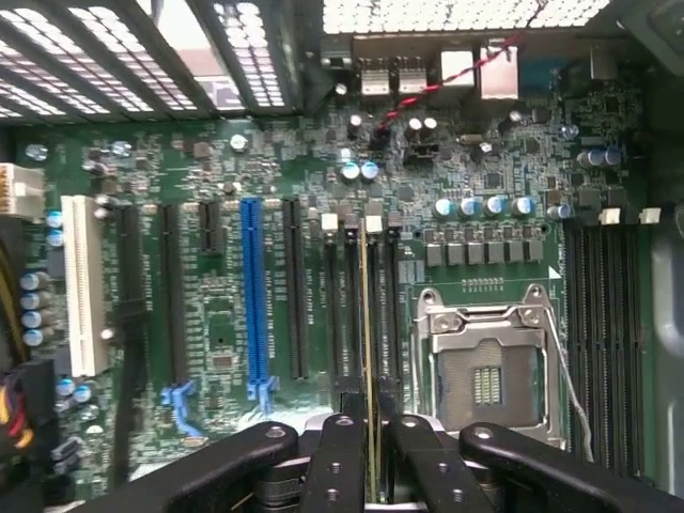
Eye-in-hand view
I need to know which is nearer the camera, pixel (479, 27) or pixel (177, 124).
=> That would be pixel (479, 27).
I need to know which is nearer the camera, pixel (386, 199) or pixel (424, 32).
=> That would be pixel (424, 32).
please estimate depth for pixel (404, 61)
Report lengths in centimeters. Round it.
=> 20 centimetres from the camera.
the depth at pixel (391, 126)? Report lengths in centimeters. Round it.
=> It's about 21 centimetres away.
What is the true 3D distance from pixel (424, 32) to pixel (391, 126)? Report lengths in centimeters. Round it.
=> That's roughly 5 centimetres.
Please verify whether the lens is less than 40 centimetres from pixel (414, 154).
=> yes
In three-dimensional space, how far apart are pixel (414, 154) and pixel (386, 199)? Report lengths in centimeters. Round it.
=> 3 centimetres
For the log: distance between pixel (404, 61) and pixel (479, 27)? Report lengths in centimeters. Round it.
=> The distance is about 4 centimetres.
